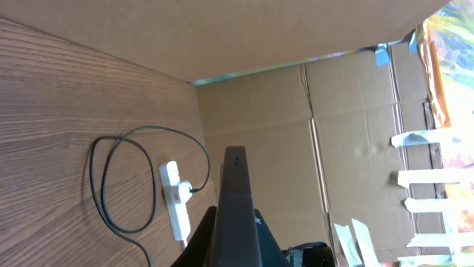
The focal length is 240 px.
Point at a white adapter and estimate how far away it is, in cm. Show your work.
Pixel: (176, 189)
Opposite edges: (171, 161), (188, 235)
Size in pixels = √((188 − 171)² + (235 − 161)²) = 76 px
Real size ≈ 20.8 cm
Distance = focal length × real size / size in pixels = 240 × 20.8 / 76 = 65.7 cm
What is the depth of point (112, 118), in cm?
47.5
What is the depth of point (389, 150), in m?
0.88
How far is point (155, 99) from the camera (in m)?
0.66
